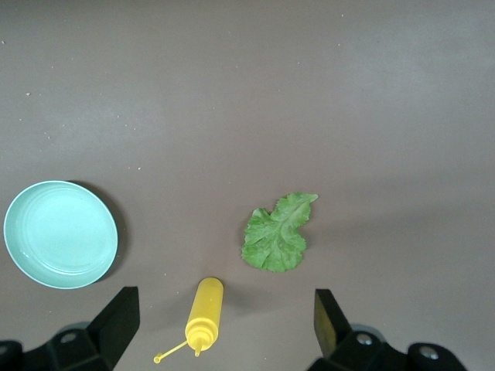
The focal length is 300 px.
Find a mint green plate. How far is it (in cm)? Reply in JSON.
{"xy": [59, 228], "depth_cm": 54.0}
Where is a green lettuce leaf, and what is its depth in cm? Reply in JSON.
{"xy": [274, 246], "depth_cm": 54.0}
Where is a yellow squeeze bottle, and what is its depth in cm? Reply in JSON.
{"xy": [203, 322], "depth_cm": 42.3}
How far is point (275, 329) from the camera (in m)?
0.577
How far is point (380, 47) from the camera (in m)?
0.496
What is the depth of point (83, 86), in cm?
50.5
